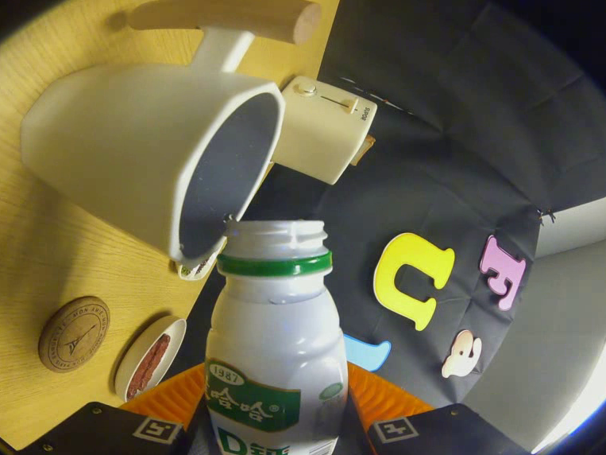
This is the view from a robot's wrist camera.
From where the picture was taken, the cream boxy appliance at (326, 127) is about 0.38 metres away.
In the real scene, the bottle at (275, 367) and the cream boxy appliance at (326, 127) are separated by 0.39 metres, point to point.
Measured in 3D, the distance from point (144, 286) to the round wooden coaster at (74, 333) is 0.14 metres.
The nearer to the camera, of the round wooden coaster at (74, 333) and the bottle at (275, 367), is the bottle.
